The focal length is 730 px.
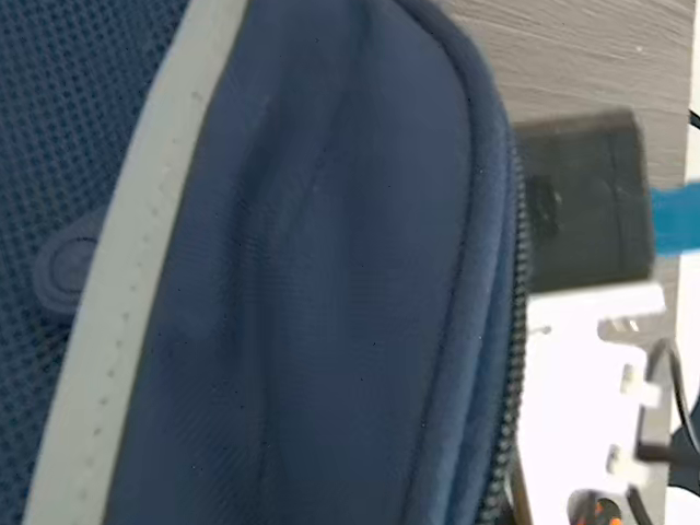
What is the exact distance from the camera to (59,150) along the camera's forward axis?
11.6 centimetres

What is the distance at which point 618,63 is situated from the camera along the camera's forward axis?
566 millimetres

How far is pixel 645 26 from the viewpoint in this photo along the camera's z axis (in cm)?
59.4

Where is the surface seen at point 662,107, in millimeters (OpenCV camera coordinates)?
(264, -120, 620)

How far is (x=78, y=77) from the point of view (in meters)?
0.119

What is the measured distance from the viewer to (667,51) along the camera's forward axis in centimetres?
62.2

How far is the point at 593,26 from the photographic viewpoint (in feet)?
1.766

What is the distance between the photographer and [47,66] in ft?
0.393

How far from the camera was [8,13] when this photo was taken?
12.3cm

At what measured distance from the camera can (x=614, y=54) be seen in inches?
22.12
